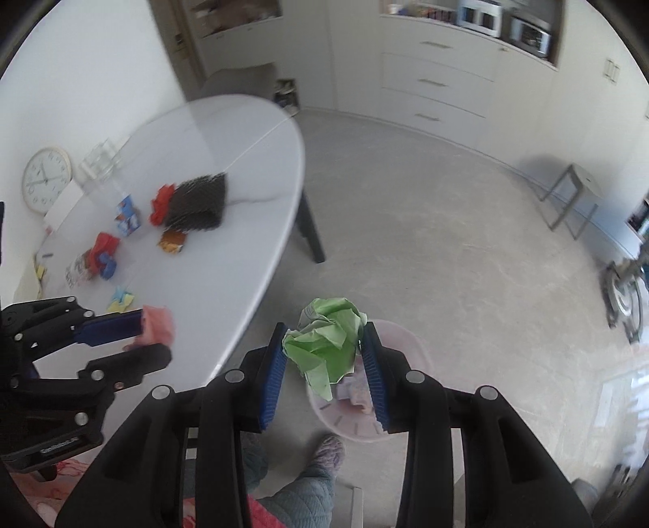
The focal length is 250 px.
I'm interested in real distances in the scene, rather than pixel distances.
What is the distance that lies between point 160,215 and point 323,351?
0.437 m

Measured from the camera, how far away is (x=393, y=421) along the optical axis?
0.207 feet

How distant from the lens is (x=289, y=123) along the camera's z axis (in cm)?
52.1

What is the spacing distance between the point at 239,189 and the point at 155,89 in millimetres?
958

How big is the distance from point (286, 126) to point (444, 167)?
1.373 m

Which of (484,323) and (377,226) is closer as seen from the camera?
(484,323)

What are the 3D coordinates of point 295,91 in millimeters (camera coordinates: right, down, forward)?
(-264, -1619, 1889)

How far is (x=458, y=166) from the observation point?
4.835ft

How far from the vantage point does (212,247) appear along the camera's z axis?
1.180ft

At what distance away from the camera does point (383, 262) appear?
1.169 m

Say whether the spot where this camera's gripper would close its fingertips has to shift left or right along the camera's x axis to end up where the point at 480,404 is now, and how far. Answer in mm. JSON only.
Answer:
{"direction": "right", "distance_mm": 47}

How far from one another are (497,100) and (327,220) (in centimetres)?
144.1

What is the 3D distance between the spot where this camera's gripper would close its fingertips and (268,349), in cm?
4.1

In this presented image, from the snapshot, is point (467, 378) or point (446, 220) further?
point (446, 220)

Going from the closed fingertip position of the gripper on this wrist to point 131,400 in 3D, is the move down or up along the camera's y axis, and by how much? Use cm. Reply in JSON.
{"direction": "down", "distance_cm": 15.9}

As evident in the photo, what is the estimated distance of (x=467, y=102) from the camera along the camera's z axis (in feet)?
4.041

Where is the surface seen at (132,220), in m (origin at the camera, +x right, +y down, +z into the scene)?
(-0.391, -0.097, 0.397)

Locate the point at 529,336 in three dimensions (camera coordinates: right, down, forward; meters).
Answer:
(1.013, 0.338, 0.884)

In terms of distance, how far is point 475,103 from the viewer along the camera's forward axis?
119.8 centimetres

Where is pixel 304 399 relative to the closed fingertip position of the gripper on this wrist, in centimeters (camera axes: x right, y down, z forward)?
(-7.8, 49.2, 77.4)

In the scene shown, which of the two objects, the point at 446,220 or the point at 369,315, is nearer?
the point at 369,315

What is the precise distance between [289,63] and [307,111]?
0.515 metres

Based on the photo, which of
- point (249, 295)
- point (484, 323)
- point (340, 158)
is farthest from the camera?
point (340, 158)

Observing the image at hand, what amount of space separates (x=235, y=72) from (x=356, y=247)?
3.199 ft

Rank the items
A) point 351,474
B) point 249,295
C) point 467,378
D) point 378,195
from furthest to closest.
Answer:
1. point 378,195
2. point 467,378
3. point 351,474
4. point 249,295

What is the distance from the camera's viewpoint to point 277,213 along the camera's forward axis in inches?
14.85

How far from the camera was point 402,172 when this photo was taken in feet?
4.828
